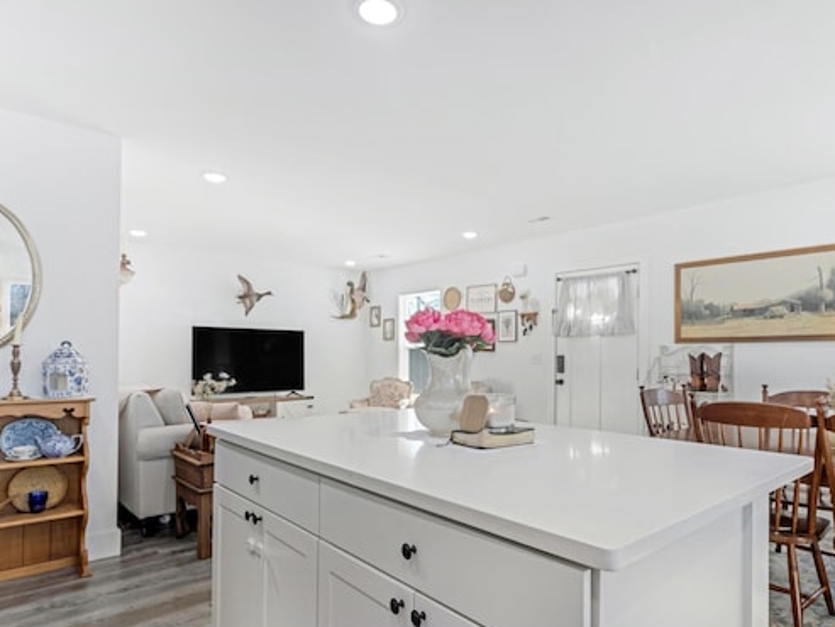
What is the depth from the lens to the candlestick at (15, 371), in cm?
277.9
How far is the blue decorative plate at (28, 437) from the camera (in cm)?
284.0
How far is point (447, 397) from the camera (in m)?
1.644
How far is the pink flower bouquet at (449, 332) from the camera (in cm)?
164.0
